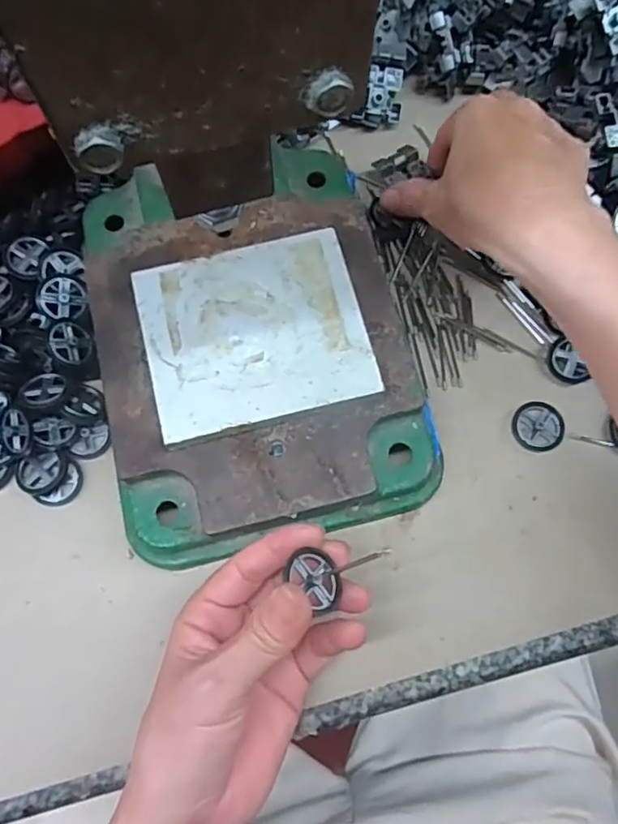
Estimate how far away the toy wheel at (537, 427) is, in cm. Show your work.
Edge pixels: (510, 427), (565, 427)
Physical size ≈ 3.0 cm
Size in the image = 565 − 510 = 55 px
Focal length ≈ 600 px
Depth = focal length × physical size / size in the image = 600 × 3.0 / 55 = 32.7 cm
